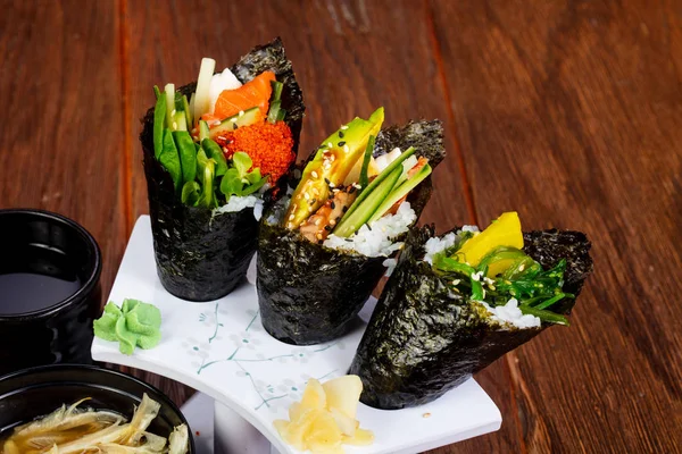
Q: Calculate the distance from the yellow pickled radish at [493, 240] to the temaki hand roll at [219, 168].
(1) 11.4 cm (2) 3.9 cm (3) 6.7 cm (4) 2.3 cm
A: 1
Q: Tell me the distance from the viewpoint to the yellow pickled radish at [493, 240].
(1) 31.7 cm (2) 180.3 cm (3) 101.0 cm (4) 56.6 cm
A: 4
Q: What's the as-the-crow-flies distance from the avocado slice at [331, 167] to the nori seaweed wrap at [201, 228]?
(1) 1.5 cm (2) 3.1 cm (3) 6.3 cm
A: 3
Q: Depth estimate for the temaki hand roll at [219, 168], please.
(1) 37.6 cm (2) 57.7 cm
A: 2
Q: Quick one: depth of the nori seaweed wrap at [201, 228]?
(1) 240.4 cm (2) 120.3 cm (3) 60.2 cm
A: 3
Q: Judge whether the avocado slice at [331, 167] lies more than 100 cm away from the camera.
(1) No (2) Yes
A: 1
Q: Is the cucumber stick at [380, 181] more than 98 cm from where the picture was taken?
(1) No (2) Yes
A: 1
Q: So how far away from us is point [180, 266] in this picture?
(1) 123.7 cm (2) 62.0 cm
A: 2
